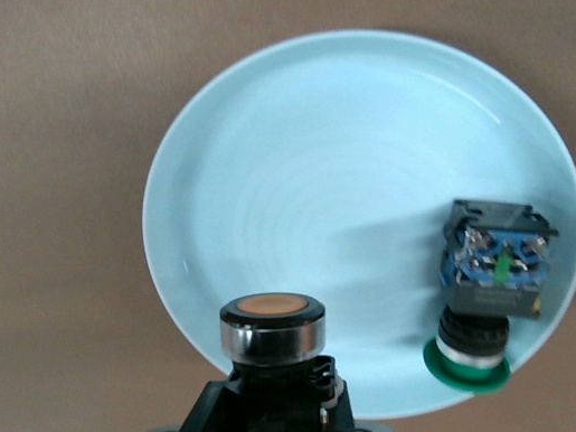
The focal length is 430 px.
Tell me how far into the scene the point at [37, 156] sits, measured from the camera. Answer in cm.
~20.8 centimeters.
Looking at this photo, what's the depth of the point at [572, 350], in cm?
~20.3 centimeters.
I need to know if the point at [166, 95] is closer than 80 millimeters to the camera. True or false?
False.
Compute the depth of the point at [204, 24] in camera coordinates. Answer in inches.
~6.7 inches.
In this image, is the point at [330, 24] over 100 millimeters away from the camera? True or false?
True.
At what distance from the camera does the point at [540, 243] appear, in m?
~0.157 meters.
